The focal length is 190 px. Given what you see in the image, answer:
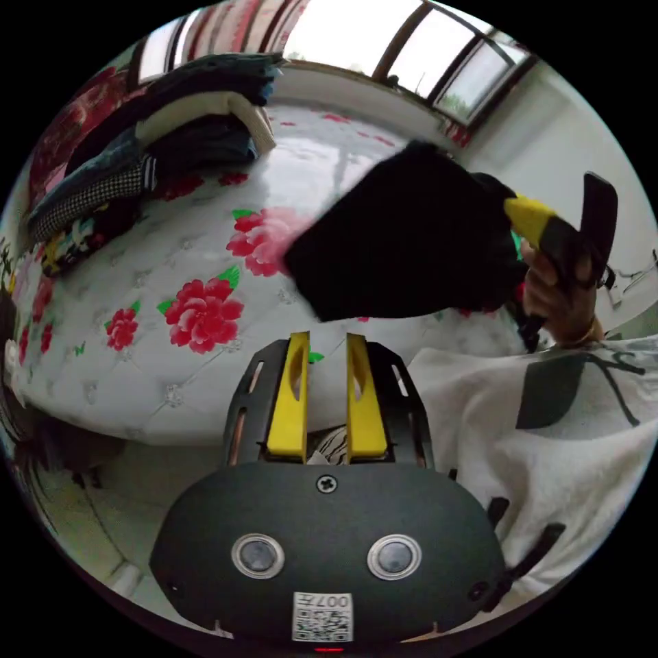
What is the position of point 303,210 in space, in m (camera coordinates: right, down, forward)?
(-0.072, -0.311, 0.425)

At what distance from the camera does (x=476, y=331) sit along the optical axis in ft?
1.535

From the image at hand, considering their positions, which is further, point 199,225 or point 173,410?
point 199,225

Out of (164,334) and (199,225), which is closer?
(164,334)

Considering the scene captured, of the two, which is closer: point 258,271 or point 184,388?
point 184,388

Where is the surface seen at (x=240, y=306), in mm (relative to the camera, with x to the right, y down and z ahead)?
(-159, -50, 313)

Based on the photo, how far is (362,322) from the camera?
36.7cm

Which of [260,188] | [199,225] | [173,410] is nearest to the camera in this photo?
[173,410]

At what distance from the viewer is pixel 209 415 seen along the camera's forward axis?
244mm

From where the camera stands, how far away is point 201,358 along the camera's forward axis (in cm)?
26.6

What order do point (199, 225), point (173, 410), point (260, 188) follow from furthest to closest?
point (260, 188), point (199, 225), point (173, 410)

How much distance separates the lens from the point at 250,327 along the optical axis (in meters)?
0.308

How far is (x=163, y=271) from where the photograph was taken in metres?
0.284

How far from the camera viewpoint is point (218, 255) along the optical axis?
0.327m

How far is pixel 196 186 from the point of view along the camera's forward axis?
36.6 centimetres

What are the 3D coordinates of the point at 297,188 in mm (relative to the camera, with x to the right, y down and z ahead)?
(-100, -417, 453)

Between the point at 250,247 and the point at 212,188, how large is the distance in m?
0.275

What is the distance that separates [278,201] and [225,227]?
157 millimetres

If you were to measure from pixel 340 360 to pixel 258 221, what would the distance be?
0.356 m

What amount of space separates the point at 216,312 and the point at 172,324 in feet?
0.284

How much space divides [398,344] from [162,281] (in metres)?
0.492

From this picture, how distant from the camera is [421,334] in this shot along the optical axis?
40.9cm

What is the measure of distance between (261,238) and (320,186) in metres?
0.294
